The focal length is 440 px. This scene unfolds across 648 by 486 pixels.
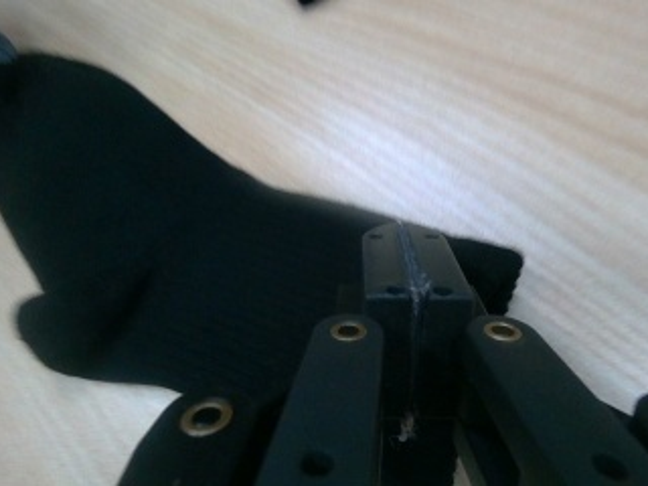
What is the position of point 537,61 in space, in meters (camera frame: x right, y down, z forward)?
(0.082, -0.070, 0.163)

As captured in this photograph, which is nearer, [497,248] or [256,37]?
[497,248]

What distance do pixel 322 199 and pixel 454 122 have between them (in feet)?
0.19

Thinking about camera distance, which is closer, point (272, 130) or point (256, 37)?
point (272, 130)

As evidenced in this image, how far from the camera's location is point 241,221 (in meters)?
0.15

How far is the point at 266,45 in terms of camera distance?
0.662ft

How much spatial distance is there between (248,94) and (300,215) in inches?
2.86

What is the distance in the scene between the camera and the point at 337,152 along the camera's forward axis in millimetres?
165

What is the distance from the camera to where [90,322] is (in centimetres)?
13.7

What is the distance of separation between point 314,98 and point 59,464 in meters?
0.15

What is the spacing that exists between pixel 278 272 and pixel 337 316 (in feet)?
0.20

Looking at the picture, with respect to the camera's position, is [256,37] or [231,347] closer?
[231,347]

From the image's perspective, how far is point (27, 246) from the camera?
0.585 ft

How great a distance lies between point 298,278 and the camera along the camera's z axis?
131 millimetres

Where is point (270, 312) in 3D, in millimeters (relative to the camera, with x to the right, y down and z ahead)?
(-15, 20, 126)

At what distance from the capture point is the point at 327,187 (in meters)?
0.16

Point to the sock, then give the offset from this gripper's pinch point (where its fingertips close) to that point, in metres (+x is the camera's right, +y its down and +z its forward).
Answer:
[179, 264], offset (-0.065, 0.001, 0.038)

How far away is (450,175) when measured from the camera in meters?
0.15
